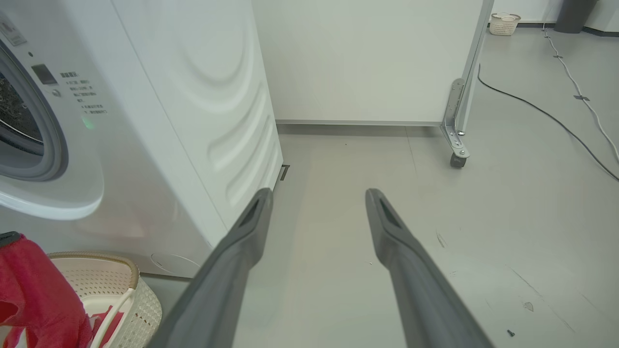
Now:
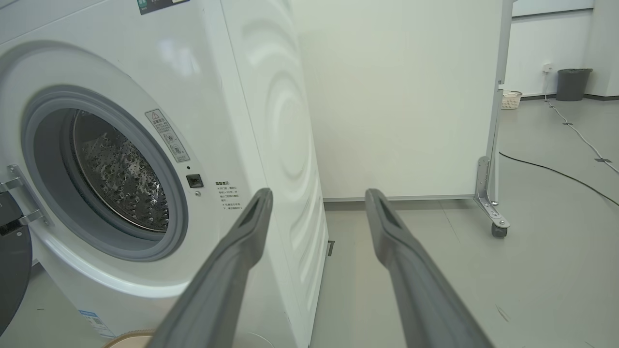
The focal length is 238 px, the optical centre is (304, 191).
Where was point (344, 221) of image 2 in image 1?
[301, 144]
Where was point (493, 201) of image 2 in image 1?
[460, 131]
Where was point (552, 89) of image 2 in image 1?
[553, 17]
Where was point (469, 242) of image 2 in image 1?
[425, 173]
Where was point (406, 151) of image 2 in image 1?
[375, 65]
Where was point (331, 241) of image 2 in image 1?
[285, 166]
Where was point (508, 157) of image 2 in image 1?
[487, 86]
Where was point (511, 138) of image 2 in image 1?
[497, 65]
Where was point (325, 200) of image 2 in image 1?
[278, 122]
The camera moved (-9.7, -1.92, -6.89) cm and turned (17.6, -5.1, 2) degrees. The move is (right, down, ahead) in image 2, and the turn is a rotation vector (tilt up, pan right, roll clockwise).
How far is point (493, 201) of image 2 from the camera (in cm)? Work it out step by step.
In image 1: (460, 131)
Lens distortion: too large to triangulate
Depth ≈ 93.9 cm
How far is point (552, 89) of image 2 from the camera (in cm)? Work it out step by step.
In image 1: (553, 17)
Lens distortion: too large to triangulate
Depth ≈ 236.9 cm
